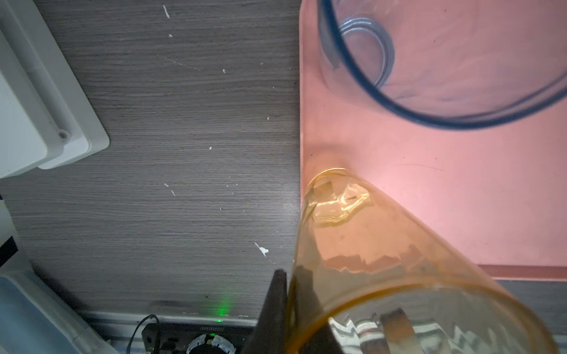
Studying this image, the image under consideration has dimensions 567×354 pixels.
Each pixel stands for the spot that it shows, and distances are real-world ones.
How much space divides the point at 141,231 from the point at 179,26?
21.9cm

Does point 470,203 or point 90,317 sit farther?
point 90,317

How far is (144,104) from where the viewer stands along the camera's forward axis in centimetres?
20.2

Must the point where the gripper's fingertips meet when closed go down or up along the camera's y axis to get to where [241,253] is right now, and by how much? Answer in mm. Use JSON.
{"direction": "down", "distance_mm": 46}

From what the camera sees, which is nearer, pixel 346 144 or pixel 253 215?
pixel 346 144

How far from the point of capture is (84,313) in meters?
0.283

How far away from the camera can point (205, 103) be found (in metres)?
0.199

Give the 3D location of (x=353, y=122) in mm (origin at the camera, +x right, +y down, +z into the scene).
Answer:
(61, -43, 194)

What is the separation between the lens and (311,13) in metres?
0.170

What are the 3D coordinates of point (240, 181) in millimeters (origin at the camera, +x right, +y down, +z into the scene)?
(-55, 13, 218)

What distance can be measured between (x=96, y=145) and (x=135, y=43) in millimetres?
103

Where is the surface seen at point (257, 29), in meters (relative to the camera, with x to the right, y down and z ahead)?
(-0.030, -0.118, 0.179)

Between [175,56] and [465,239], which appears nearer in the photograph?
[175,56]

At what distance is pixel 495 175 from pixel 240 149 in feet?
0.855

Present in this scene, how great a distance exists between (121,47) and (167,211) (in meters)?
0.162

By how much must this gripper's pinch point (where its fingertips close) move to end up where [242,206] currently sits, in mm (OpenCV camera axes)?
(-54, -11, 132)

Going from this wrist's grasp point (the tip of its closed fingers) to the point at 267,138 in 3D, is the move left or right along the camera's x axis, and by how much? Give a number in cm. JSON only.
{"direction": "left", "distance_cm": 2.4}

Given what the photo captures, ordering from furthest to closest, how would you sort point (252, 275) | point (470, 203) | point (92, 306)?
point (92, 306), point (252, 275), point (470, 203)

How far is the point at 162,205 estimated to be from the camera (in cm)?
23.2

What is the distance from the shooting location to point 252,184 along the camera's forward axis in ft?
0.717

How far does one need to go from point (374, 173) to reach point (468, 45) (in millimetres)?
129

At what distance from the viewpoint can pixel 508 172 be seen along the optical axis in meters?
0.198

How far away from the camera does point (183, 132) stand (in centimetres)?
20.7

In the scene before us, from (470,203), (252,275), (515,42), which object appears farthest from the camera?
(252,275)

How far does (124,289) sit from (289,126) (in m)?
0.306

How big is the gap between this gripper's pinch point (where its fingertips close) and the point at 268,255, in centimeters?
15.7

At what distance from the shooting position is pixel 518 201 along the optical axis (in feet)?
0.673
